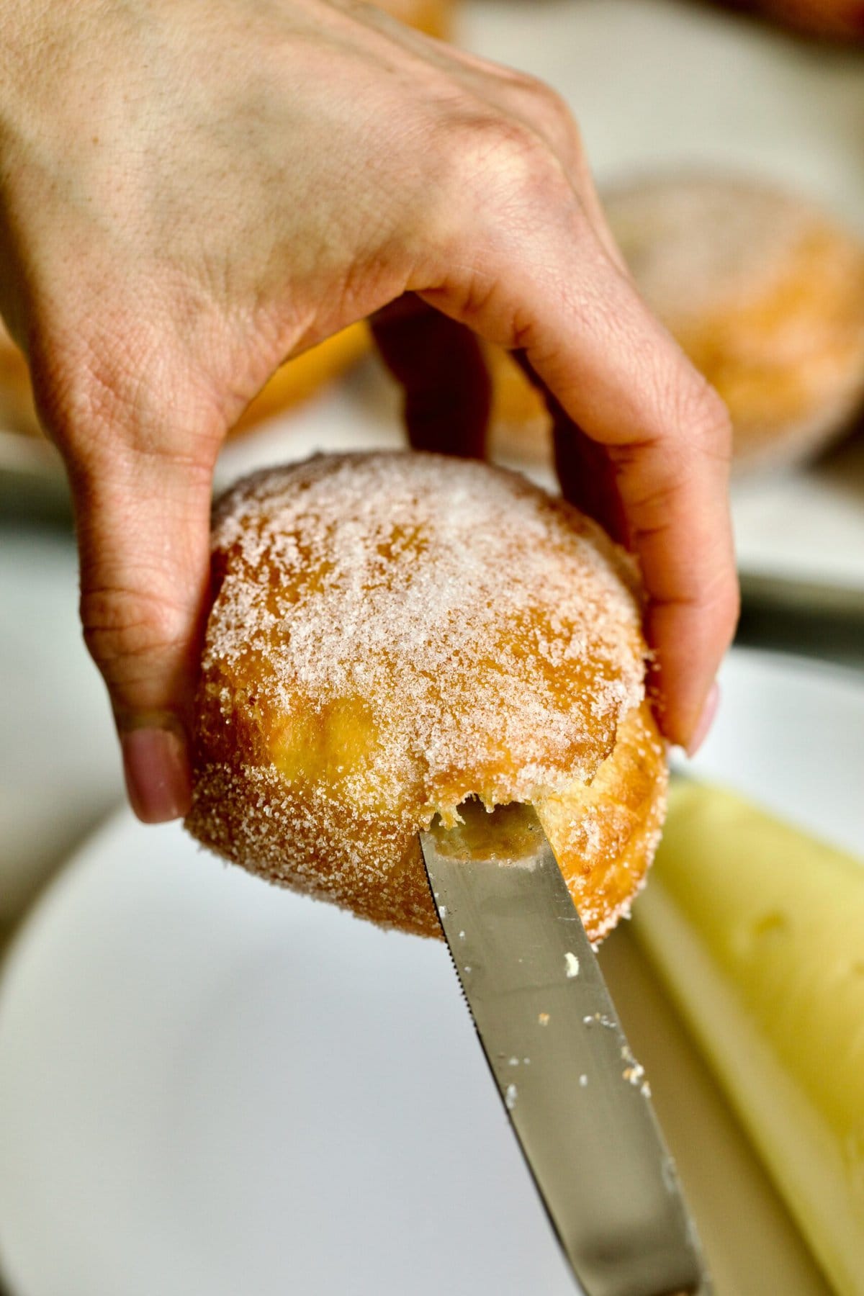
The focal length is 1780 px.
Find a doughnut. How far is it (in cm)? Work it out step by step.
Pixel: (419, 682)
Edges: (212, 589), (664, 790)
Size in pixels = √((664 - 212)² + (790 - 589)²) = 495 px
Physical size ≈ 7.8 cm
Distance = focal length · physical size / size in pixels = 1780 · 7.8 / 495 = 28.0 cm
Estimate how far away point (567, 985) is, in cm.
26.3
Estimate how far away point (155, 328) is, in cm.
28.3
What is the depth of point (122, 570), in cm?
28.8
